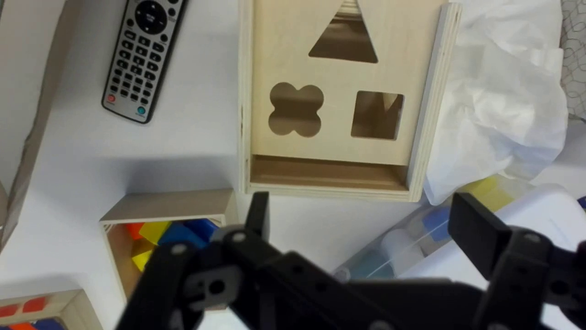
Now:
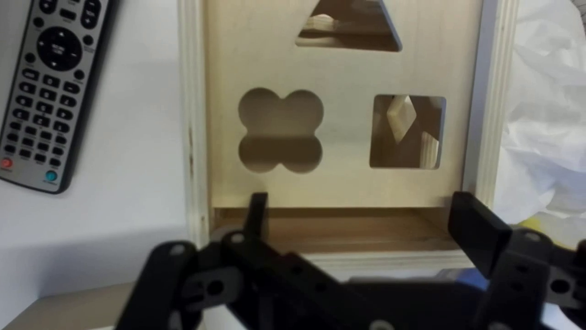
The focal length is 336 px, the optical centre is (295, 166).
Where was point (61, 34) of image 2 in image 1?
[153, 6]
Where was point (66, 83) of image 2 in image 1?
[154, 43]
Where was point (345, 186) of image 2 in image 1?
[343, 142]
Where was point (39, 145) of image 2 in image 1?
[134, 88]
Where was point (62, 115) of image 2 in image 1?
[151, 67]
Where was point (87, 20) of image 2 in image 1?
out of view
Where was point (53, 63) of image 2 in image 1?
[146, 28]
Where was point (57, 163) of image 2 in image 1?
[146, 102]
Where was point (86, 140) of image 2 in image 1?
[164, 86]
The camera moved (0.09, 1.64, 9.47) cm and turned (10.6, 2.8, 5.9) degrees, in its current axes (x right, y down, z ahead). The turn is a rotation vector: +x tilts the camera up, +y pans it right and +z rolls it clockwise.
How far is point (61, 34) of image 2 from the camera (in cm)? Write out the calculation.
Same point in image 1: (153, 6)
Lens distortion: small
Without the rotation = (153, 6) rotated by (-10.6, -2.8, -5.9) degrees = (131, 89)
Disparity in x = 131 - 61 = 70 px
Pixels from centre = 131 - 295 = -164 px
Depth = (focal length × move right - pixels from centre × move ahead) / disparity = (336 × 0.09 - (-164) × 9.47) / 70 = (30.24 - (-1553.08)) / 70 = 1583.32 / 70 = 22.6 cm
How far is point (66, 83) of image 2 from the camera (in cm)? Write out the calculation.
Same point in image 1: (154, 43)
Lens distortion: small
Without the rotation = (154, 43) rotated by (-10.6, -2.8, -5.9) degrees = (133, 123)
Disparity in x = 133 - 66 = 67 px
Pixels from centre = 133 - 295 = -162 px
Depth = (focal length × move right - pixels from centre × move ahead) / disparity = (336 × 0.09 - (-162) × 9.47) / 67 = (30.24 - (-1534.14)) / 67 = 1564.38 / 67 = 23.3 cm
